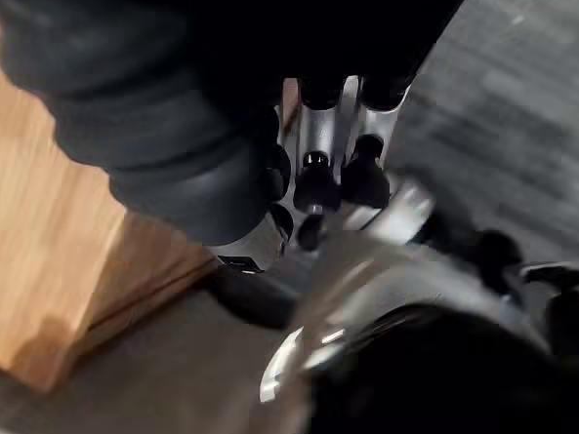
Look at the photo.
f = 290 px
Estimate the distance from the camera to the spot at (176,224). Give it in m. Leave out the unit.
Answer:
0.066
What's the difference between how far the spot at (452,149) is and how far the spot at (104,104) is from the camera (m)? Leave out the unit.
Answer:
0.574
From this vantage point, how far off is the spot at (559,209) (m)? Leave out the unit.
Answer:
0.623
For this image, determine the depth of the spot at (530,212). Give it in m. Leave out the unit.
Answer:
0.627
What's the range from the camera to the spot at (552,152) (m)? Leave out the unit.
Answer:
0.611
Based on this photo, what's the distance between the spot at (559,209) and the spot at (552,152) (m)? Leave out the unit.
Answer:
0.114
